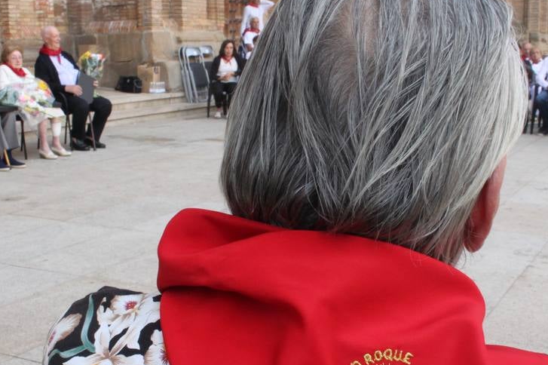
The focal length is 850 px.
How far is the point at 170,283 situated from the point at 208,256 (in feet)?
0.27

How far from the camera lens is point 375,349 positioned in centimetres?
94

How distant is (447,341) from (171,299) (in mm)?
355

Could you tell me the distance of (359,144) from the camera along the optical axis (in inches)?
40.8

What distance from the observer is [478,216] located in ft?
3.83

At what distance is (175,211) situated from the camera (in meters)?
6.76

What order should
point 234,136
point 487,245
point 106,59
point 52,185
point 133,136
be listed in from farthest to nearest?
1. point 106,59
2. point 133,136
3. point 52,185
4. point 487,245
5. point 234,136

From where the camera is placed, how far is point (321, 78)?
106cm

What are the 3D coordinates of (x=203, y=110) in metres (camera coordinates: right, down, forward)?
(-1.25, -1.26, 15.04)

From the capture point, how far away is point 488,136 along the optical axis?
1.07m

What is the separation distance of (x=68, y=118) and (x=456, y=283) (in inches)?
383

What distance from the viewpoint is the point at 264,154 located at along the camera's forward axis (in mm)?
1107

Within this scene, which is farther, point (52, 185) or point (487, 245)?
point (52, 185)

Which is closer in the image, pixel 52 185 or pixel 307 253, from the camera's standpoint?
pixel 307 253

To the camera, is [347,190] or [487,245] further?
[487,245]

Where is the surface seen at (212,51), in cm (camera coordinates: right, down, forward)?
(-116, -244, 1605)

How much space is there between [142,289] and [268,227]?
3708mm

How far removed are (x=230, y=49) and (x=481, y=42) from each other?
13.4m

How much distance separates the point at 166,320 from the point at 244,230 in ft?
0.50

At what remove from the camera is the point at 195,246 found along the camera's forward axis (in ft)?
3.64

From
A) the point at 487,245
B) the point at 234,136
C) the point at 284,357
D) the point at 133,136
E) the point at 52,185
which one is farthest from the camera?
the point at 133,136

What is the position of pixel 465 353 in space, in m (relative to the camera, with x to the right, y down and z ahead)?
(0.21, 0.19, 0.94)

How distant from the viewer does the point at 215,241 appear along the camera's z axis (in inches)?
44.1
